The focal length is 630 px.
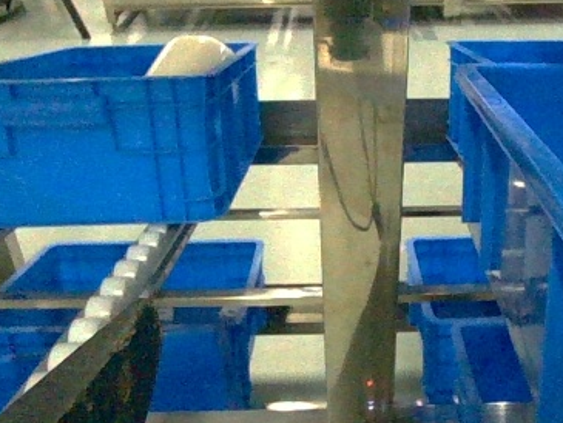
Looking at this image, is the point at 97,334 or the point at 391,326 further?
the point at 391,326

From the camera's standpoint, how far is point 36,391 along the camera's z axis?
82 millimetres

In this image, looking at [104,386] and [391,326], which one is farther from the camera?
[391,326]

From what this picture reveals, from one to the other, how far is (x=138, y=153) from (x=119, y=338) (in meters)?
0.607

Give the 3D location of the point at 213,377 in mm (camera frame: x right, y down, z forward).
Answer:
(-93, 237, 924)

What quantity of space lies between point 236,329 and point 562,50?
686mm

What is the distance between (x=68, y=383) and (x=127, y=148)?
2.025ft

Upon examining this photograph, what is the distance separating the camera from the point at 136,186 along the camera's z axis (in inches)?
27.29

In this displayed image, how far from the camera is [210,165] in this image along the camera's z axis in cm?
68.7

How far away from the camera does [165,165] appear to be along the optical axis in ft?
2.236

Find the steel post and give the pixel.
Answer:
[363, 150]

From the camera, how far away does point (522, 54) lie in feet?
3.190

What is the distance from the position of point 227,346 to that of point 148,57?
1.505 feet

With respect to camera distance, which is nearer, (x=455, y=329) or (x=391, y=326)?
(x=391, y=326)

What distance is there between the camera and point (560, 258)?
302mm

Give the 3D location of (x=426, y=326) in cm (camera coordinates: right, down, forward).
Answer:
(25.3, 20.1, 107.3)

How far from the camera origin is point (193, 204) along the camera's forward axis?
0.697 meters

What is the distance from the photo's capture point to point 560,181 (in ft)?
1.010
